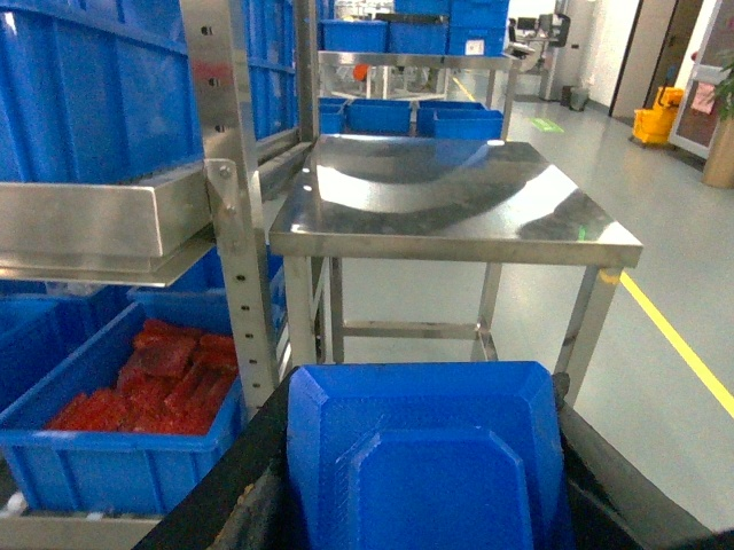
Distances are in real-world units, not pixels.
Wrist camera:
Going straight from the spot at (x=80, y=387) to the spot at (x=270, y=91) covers 719mm.
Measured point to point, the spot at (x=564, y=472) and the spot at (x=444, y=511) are 29mm apart.
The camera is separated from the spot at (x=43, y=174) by 440mm.
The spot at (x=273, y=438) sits 73mm from the camera.
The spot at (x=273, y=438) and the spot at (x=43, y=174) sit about 493mm from each other.
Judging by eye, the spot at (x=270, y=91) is 1013mm from the camera.
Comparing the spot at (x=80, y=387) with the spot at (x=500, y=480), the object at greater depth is the spot at (x=80, y=387).
